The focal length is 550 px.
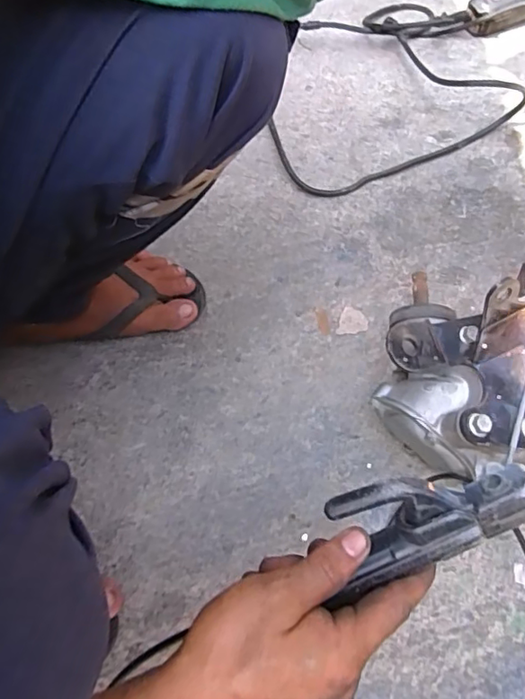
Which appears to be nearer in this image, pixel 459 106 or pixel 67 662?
pixel 67 662

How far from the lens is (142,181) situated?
34.6 cm

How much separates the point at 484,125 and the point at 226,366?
1.658 ft

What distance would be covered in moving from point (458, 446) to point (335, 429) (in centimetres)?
14.0

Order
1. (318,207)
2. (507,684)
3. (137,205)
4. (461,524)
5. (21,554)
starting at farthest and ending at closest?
(318,207) > (507,684) > (137,205) > (461,524) > (21,554)

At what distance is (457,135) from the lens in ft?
2.348

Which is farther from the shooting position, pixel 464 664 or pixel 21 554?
pixel 464 664

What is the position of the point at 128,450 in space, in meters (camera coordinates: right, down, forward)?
(-0.125, 0.090, 0.593)

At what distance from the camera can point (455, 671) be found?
48.3cm

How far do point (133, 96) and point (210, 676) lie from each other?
0.992 ft

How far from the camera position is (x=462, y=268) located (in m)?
0.628

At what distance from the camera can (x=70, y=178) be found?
33.6cm

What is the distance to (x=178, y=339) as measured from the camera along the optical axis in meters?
0.633

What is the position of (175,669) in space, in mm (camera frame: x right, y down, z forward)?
(-37, 151, 307)

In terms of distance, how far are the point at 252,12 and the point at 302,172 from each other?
427 mm

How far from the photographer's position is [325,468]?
0.559 meters

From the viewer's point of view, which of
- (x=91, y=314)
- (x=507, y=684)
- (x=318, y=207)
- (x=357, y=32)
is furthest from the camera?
(x=357, y=32)

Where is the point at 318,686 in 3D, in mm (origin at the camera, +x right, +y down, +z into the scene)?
(32, 159, 295)

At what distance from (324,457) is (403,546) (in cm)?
23.4

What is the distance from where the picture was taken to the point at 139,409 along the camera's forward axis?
60.8 centimetres

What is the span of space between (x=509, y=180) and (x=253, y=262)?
0.363m

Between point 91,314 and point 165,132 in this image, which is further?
point 91,314

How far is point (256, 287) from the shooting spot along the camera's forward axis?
0.647 meters
